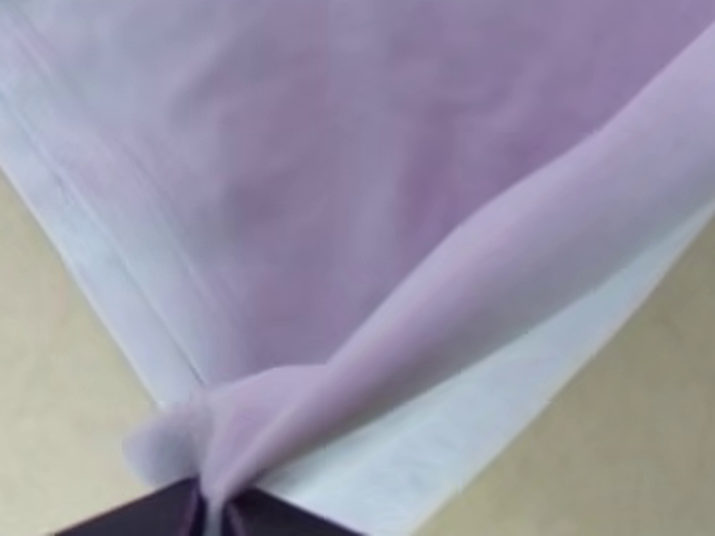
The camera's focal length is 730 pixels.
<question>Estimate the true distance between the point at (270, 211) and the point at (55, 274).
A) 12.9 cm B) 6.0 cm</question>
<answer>B) 6.0 cm</answer>
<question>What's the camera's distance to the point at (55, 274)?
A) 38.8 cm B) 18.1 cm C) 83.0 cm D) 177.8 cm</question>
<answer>B) 18.1 cm</answer>
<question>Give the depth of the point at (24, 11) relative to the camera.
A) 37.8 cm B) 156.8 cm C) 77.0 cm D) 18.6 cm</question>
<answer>D) 18.6 cm</answer>
